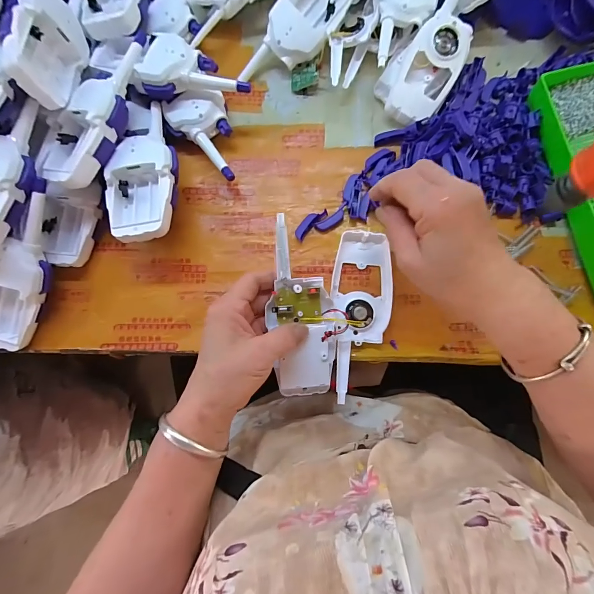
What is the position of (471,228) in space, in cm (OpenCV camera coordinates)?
(11.7, -4.6, 23.2)

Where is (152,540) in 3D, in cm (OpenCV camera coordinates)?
(-10.9, 18.5, 26.2)

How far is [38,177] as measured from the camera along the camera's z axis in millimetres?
320

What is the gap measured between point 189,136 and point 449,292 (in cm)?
30.6

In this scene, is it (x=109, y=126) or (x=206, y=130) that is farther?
(x=206, y=130)

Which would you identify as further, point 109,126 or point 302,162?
point 302,162

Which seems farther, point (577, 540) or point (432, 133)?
point (432, 133)

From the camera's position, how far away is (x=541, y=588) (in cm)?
16.6

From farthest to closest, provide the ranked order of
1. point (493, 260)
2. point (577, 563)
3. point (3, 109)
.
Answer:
point (3, 109) > point (493, 260) > point (577, 563)

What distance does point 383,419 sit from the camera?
0.337m

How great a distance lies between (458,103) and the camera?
376 mm

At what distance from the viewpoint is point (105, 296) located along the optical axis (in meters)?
0.369

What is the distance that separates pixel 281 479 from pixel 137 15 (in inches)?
18.45

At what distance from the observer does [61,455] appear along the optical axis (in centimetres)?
64.6

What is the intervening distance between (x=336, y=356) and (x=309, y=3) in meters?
0.378

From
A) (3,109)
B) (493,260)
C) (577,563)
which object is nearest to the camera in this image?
(577,563)

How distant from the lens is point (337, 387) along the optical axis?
0.324 metres

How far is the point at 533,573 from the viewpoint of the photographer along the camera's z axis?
171 millimetres

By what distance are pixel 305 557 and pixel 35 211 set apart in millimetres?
365

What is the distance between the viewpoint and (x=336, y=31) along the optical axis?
37.7cm

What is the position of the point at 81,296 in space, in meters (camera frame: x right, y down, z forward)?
(-0.231, 0.000, 0.372)

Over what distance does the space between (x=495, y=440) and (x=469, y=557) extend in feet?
0.536

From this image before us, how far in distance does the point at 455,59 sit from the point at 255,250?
28.7 centimetres
